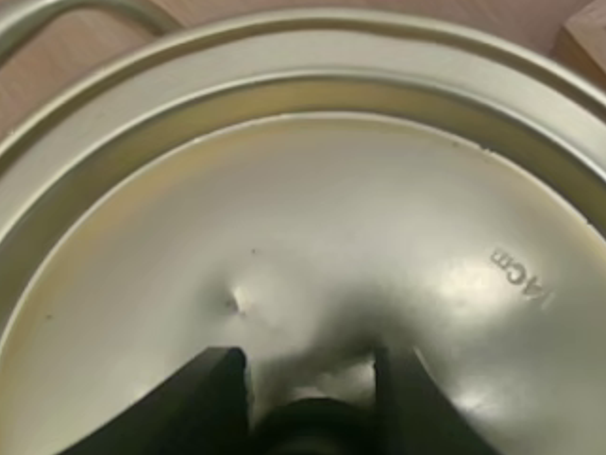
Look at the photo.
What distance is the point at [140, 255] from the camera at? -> about 148 mm
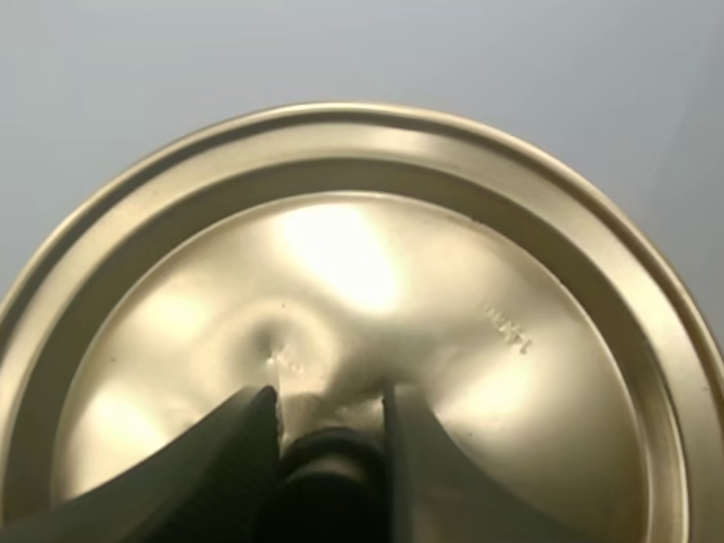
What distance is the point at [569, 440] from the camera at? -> about 137 mm
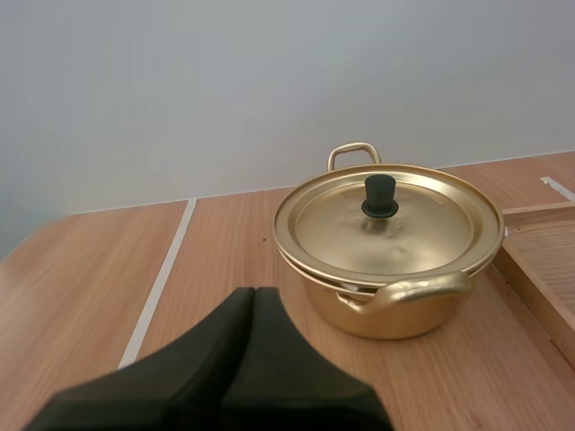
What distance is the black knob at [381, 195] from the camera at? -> about 257 mm
